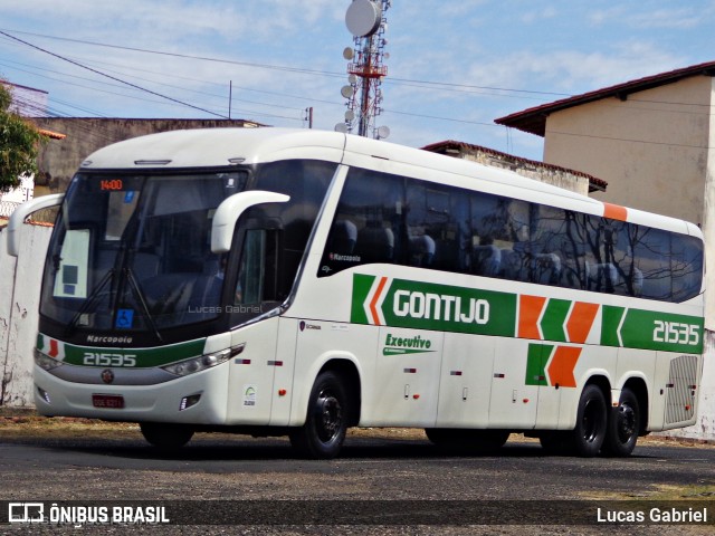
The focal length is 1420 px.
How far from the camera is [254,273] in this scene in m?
14.2

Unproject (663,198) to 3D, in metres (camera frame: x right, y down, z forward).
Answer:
(9.70, -2.22, 44.94)

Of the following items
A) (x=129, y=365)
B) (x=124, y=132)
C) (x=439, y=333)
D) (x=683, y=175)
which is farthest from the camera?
(x=124, y=132)

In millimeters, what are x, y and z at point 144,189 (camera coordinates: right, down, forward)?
(-2194, -812, 14594)

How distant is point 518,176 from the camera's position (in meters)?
19.1

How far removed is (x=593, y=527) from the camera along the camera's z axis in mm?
9102

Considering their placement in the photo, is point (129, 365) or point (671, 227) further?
point (671, 227)

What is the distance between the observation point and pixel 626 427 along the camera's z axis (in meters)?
21.1

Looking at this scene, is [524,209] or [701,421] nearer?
[524,209]

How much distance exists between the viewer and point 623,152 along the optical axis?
4616cm

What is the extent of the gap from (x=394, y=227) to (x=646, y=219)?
6856 mm

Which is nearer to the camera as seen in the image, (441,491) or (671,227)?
(441,491)

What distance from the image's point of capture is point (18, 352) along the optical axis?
19.8m

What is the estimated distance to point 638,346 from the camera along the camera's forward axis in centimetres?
2111

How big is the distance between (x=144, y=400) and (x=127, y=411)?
0.69 feet

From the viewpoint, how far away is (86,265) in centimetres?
1455

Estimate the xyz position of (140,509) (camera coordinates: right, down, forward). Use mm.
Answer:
(-1348, 1500, 8781)

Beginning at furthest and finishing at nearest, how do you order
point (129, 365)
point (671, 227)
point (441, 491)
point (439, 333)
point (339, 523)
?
point (671, 227) > point (439, 333) > point (129, 365) > point (441, 491) > point (339, 523)

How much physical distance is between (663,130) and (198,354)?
110 feet

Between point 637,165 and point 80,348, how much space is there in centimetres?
3385

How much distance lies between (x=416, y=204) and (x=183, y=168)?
324cm

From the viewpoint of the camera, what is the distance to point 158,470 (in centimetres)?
1212

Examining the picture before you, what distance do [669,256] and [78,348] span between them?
35.8 ft
